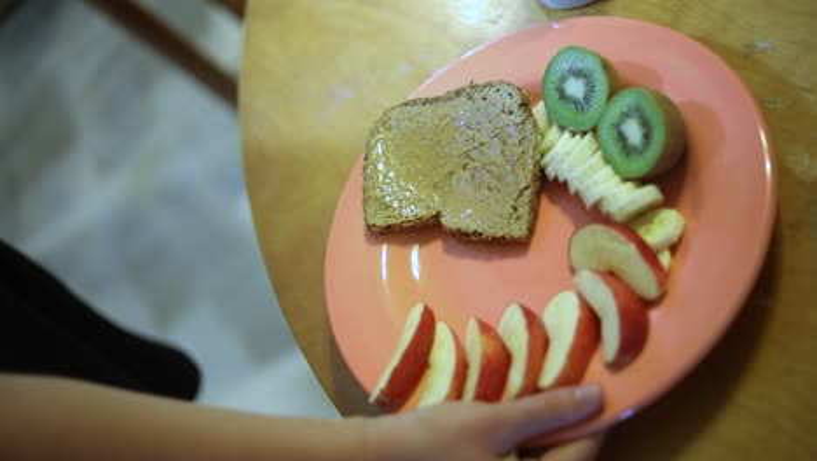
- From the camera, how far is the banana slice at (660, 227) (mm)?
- 590 mm
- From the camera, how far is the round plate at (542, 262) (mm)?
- 635 mm
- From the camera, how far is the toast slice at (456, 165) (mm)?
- 677 mm
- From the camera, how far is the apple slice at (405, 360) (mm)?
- 618 mm
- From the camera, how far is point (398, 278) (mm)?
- 671 mm
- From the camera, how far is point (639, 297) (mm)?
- 581 mm
